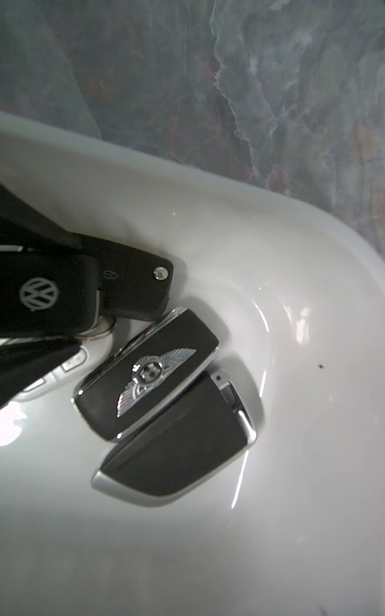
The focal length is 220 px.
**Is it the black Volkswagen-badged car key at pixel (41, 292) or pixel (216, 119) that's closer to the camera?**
the black Volkswagen-badged car key at pixel (41, 292)

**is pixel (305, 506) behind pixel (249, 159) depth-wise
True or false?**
false

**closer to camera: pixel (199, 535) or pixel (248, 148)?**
pixel (199, 535)

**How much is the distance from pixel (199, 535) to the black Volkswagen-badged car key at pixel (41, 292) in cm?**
13.9 cm

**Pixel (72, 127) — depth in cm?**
12.5 cm

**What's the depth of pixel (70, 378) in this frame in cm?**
9.7 cm

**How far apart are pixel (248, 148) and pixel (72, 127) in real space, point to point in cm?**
10.0 cm

